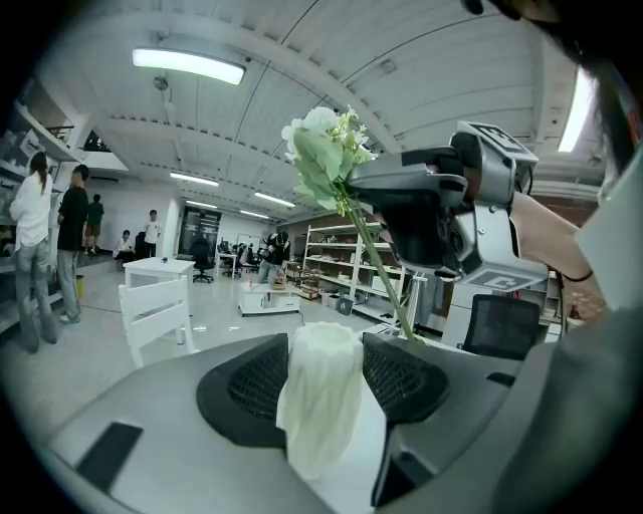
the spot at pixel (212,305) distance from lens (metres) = 2.13
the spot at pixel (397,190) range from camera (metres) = 0.12
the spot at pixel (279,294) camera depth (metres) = 2.51
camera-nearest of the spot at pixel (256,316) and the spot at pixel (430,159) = spot at pixel (430,159)
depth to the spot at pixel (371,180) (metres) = 0.13
